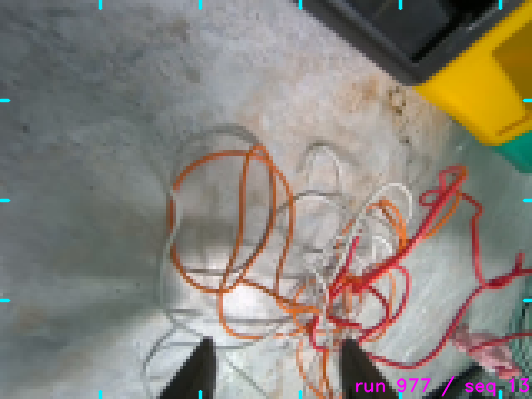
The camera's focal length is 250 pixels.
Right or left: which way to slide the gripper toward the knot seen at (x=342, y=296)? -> right
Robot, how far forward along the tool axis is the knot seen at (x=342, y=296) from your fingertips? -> 2.7 inches
